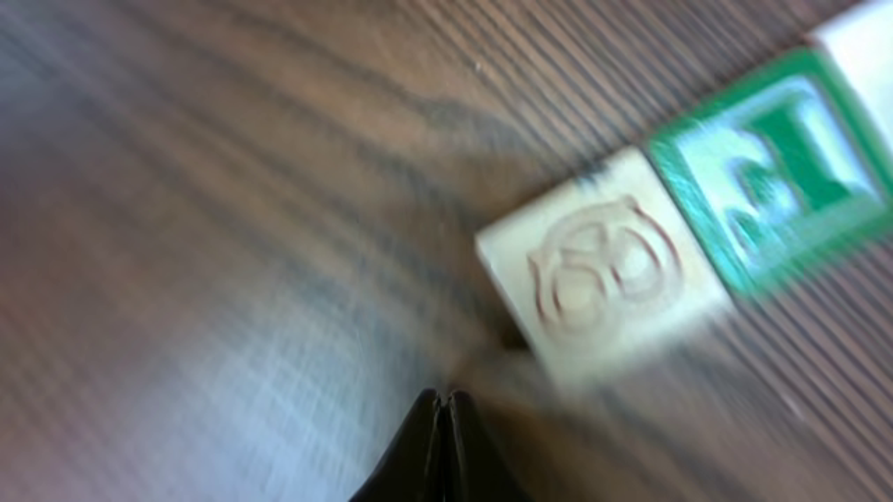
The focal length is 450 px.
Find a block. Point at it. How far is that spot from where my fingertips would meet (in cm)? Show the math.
Where the fingertips would meet: pixel (441, 415), depth ≈ 9.5 cm
Block: pixel (606, 279), depth ≈ 7.2 cm
Ahead = object depth − fingertip depth = 7.2 − 9.5 = -2.3 cm
Right of the fingertips ≈ 2.6 cm
Down from the fingertips ≈ -3.0 cm
Straight-line distance = √(ahead² + right² + down²) = √((-2.3)² + 2.6² + (-3.0)²) = 4.6 cm
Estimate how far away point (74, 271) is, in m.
0.12
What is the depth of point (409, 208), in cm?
10.6
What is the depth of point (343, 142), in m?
0.11
